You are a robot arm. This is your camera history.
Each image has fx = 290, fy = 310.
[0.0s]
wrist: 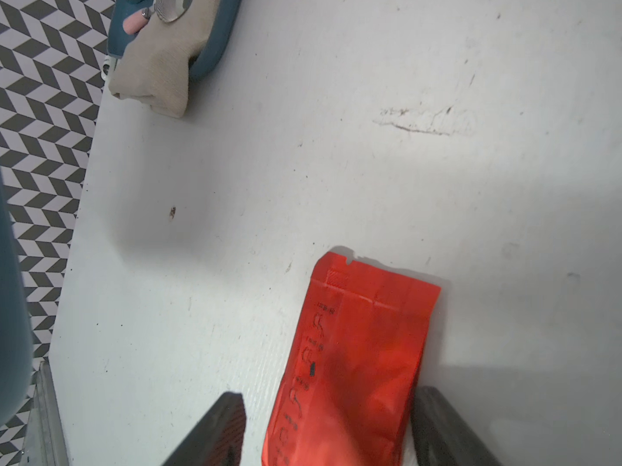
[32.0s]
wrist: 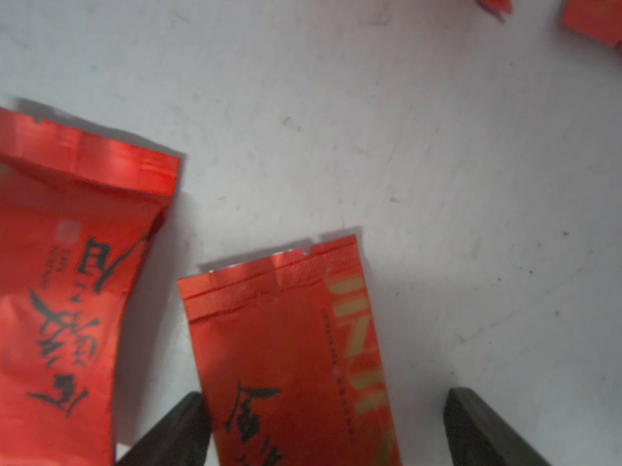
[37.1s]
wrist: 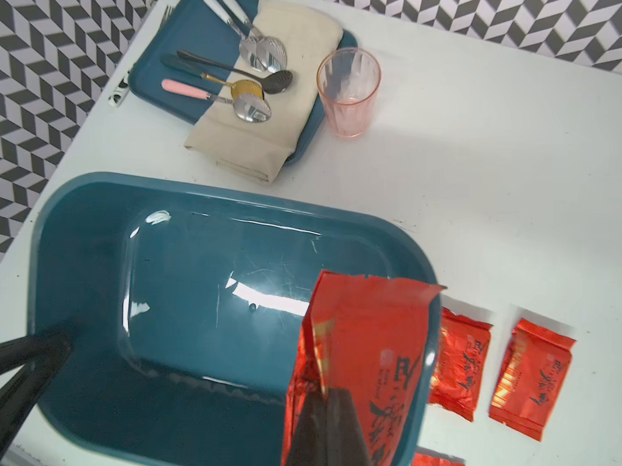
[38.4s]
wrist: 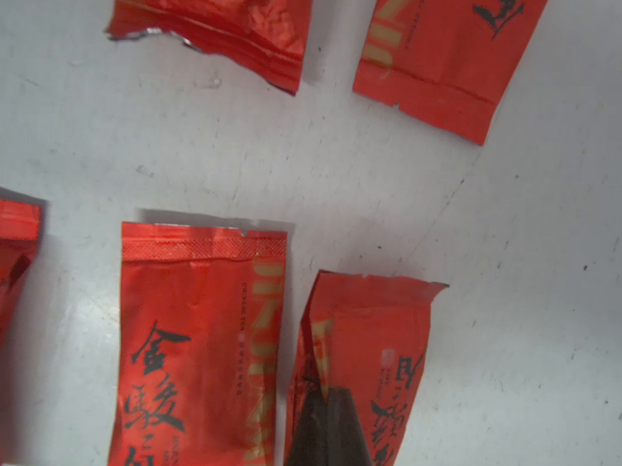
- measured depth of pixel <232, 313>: 10.0 centimeters.
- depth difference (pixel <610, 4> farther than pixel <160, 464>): 2.1 centimeters.
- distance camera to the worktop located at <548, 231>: 12.9 centimeters.
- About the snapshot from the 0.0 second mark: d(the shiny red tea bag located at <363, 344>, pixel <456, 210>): 5.3 centimeters.
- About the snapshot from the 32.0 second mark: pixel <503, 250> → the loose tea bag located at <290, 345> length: 6.9 centimeters.
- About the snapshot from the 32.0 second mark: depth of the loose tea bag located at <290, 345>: 8.2 centimeters.
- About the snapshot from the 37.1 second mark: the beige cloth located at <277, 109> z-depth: 41.0 centimeters.
